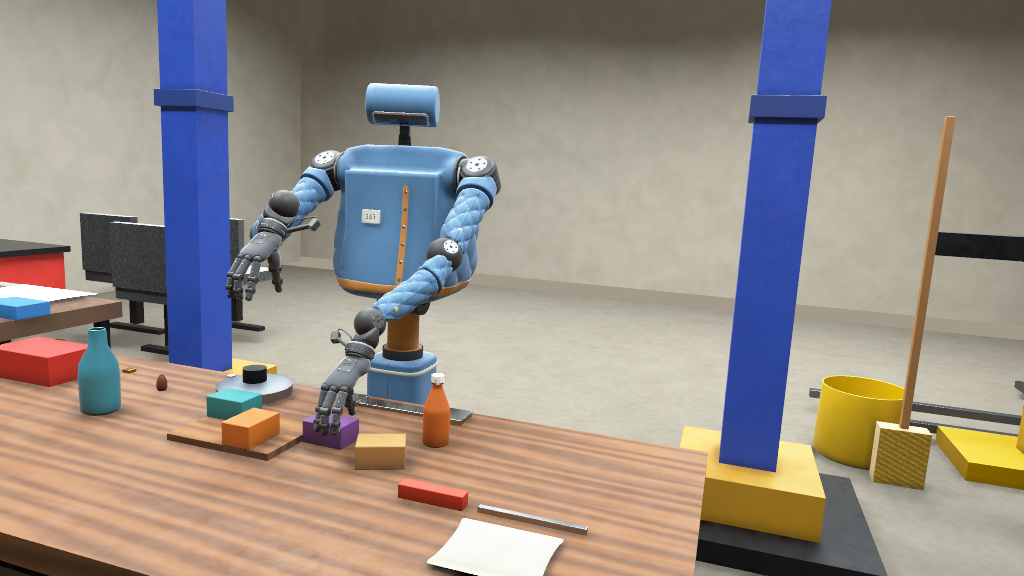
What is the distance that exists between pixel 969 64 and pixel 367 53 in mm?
7727

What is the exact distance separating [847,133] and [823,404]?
18.500 ft

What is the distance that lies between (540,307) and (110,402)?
596.5cm

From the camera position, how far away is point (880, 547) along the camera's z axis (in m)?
2.666

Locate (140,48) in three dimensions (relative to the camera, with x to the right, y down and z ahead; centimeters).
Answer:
(-397.8, -256.5, 716.4)

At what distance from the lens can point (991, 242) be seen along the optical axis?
3.325 meters

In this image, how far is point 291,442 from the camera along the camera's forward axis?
143.9 centimetres

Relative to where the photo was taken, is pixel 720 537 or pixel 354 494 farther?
pixel 720 537

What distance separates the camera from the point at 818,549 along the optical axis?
245.5 cm

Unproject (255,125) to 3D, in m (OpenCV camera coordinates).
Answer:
(-3.437, -2.177, 8.963)

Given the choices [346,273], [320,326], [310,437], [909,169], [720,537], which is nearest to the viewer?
[310,437]

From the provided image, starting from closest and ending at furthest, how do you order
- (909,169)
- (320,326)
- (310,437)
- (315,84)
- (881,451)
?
1. (310,437)
2. (881,451)
3. (320,326)
4. (909,169)
5. (315,84)

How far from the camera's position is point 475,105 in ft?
31.076

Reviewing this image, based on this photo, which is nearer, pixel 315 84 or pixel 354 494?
pixel 354 494

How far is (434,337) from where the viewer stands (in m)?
5.777

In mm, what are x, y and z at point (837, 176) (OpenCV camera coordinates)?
(3959, -1356, 8137)

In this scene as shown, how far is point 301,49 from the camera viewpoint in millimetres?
10231

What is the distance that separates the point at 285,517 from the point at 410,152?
3.652ft

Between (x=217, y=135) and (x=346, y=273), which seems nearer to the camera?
(x=346, y=273)

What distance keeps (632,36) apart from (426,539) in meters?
8.586

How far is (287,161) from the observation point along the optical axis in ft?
31.720

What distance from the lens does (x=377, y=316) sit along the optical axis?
1494 mm

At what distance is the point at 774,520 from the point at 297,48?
9.264m
